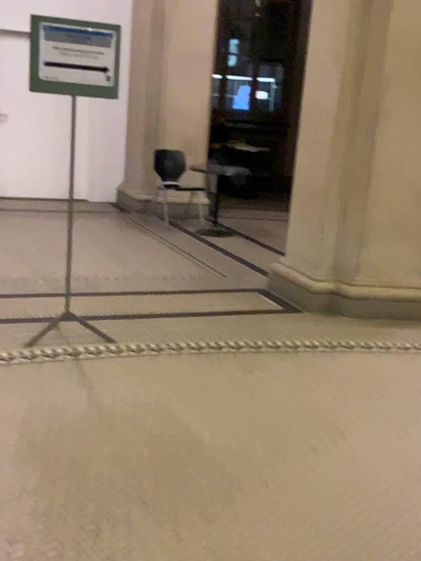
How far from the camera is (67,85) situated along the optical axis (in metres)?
4.50

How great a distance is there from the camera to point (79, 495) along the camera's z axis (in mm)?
3022

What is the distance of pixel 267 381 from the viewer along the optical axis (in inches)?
174

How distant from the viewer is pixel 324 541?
2.83m

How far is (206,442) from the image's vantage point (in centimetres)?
356

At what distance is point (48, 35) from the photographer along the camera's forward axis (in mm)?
4451

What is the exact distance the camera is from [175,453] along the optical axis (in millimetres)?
3427

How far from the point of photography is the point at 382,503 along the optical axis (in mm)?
3129

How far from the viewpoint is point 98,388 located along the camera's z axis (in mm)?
4139
